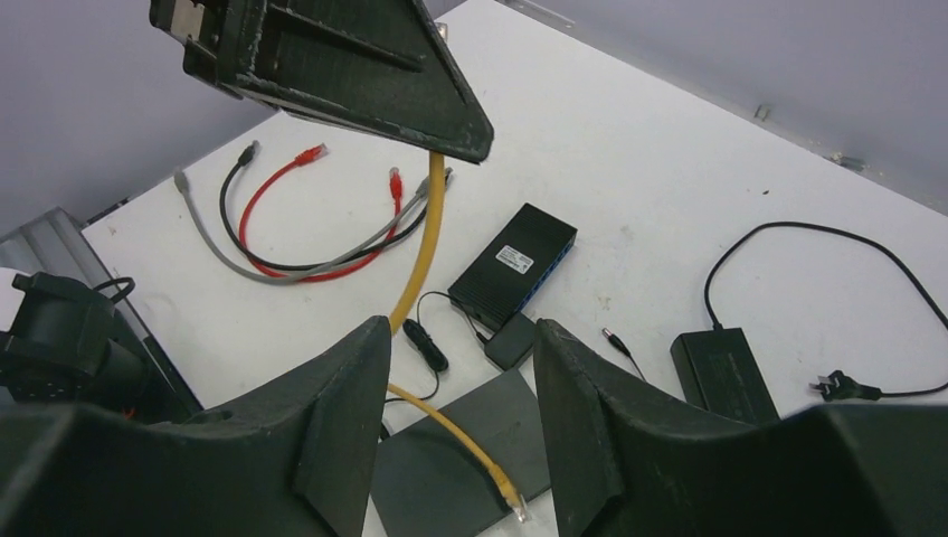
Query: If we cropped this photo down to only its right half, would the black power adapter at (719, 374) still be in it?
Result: Yes.
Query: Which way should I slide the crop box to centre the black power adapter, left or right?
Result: Right.
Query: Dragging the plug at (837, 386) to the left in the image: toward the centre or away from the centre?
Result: Toward the centre.
